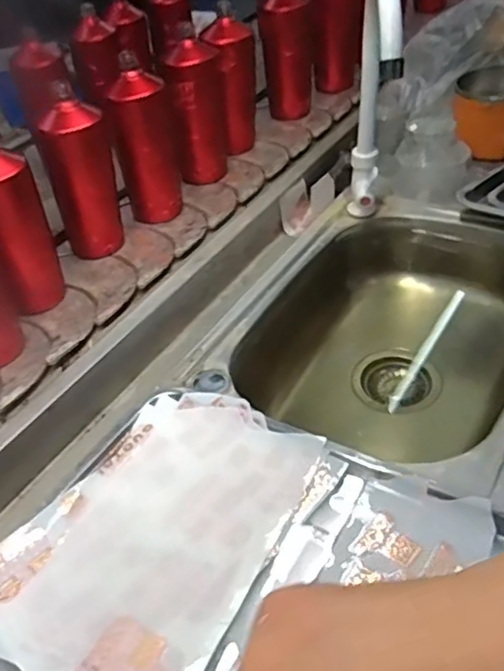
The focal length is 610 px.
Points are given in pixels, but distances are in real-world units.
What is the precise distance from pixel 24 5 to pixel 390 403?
5.311 feet

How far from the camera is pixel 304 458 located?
0.544 m

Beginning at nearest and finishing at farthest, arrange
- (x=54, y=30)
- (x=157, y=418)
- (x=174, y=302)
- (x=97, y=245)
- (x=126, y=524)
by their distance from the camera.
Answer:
(x=126, y=524) → (x=157, y=418) → (x=174, y=302) → (x=97, y=245) → (x=54, y=30)

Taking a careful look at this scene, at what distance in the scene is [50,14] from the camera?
1.732 m

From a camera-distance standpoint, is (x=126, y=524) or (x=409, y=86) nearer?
(x=126, y=524)

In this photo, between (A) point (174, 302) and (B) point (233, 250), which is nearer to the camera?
(A) point (174, 302)

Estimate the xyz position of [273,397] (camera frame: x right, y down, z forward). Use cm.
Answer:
(2.6, 7.5, 74.0)

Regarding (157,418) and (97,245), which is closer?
(157,418)

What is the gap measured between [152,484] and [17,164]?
366mm

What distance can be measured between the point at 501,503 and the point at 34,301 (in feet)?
1.788

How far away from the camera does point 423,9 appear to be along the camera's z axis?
150.8 centimetres

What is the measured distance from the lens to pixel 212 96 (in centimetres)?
90.9

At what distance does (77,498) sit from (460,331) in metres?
0.512

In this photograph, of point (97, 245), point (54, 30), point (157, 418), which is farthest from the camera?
point (54, 30)

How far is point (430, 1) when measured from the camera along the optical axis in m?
1.522

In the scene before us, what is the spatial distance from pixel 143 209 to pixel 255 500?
0.491m

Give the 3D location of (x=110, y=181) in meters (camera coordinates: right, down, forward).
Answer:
(-0.180, -0.196, 0.779)

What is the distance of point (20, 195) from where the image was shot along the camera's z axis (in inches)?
26.22

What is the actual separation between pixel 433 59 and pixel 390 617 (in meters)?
0.967

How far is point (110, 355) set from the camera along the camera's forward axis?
67.6 cm

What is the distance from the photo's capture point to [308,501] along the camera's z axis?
0.514 m

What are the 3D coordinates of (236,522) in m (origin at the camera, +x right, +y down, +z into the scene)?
(-0.013, 0.157, 0.508)

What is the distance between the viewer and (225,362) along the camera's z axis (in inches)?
26.27
